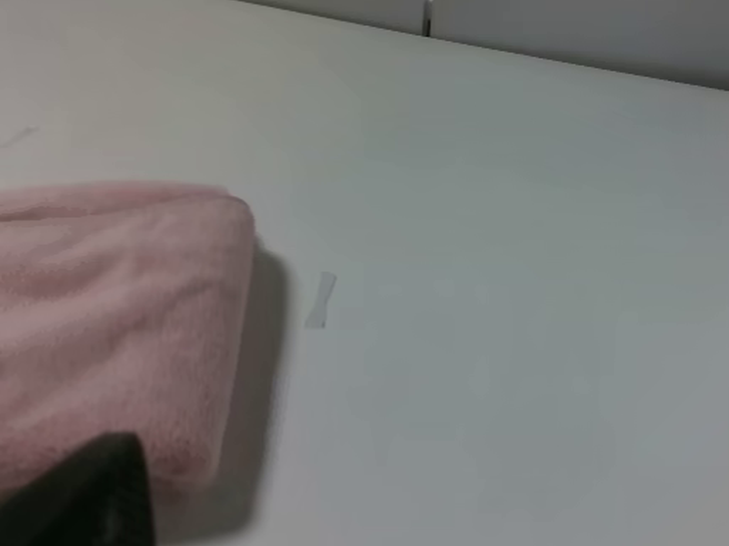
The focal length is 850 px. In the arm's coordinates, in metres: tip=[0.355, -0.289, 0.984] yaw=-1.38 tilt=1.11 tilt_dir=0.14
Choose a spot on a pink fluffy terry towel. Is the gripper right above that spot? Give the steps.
Pink fluffy terry towel: pixel (80, 329)
Going straight down, the gripper lands: below the image
Offset right in the image ≈ -0.141 m
Offset up in the image ≈ 0.163 m
Image right, in the arm's axes = (cos(yaw), sin(yaw)) = (cos(-1.38), sin(-1.38)) = (0.190, -0.982)
Image up, in the arm's axes = (-sin(yaw), cos(yaw)) = (0.982, 0.190)
Move = offset right × image right + offset up × image up = -0.141 × (0.190, -0.982) + 0.163 × (0.982, 0.190) = (0.133, 0.169) m
New position = tip + move = (0.355, -0.289) + (0.133, 0.169) = (0.488, -0.120) m
Distance to move = √(0.133² + 0.169²) = 0.215 m
Lined up (within 0.02 m)? 0.215 ≥ 0.02, so no
